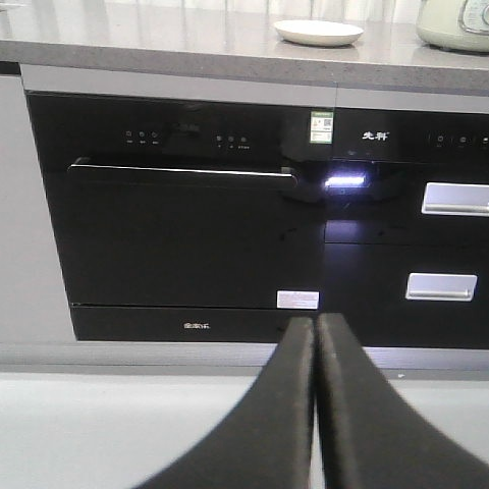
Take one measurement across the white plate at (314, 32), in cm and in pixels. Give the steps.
True size ≈ 17.0 cm
Edge pixels: (277, 30), (359, 36)
Size in the image = √((359 - 277)² + (36 - 30)²) = 82 px
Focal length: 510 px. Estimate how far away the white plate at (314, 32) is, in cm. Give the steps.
Depth = focal length · true size / size in the image = 510 · 17.0 / 82 = 105.7 cm
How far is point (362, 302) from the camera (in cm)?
122.2
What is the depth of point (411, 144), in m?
1.026
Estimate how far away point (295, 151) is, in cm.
102.2
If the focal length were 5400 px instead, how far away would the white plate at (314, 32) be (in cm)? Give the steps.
Depth = focal length · true size / size in the image = 5400 · 17.0 / 82 = 1119.5 cm
